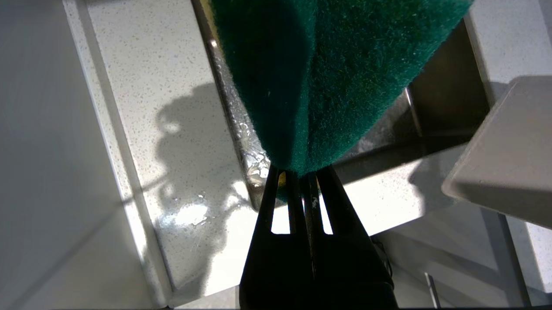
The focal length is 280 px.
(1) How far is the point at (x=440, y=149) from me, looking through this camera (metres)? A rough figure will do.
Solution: 0.47 metres
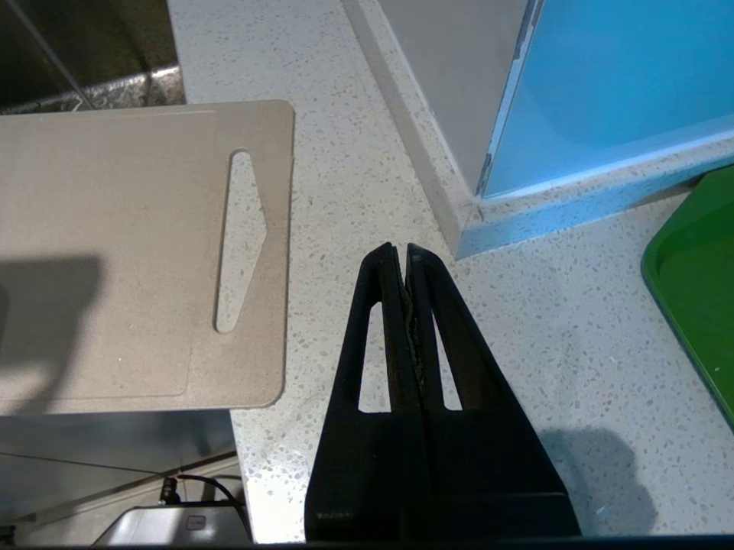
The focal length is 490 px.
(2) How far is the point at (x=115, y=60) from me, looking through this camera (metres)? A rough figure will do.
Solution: 0.75 metres
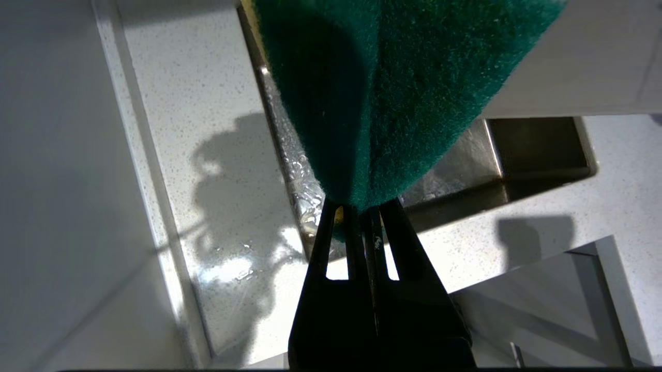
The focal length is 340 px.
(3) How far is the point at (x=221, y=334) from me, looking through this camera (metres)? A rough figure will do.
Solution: 0.44 metres
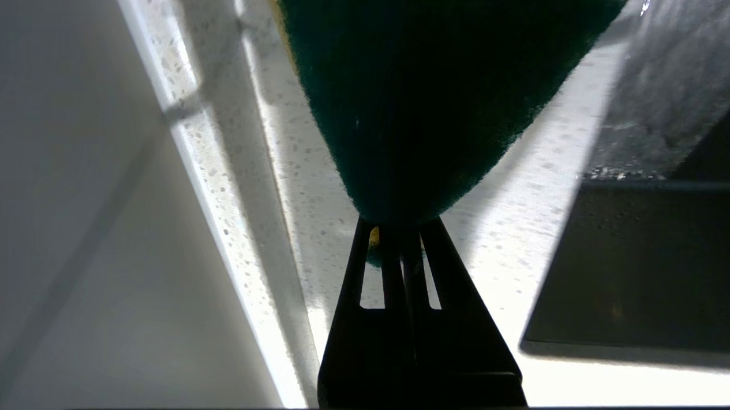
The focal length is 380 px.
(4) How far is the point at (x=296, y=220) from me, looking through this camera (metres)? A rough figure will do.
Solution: 0.21 metres
